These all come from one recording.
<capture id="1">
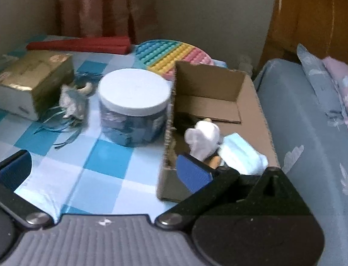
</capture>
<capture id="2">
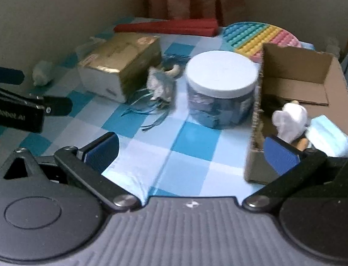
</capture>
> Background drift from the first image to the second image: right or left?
right
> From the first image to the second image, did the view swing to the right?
no
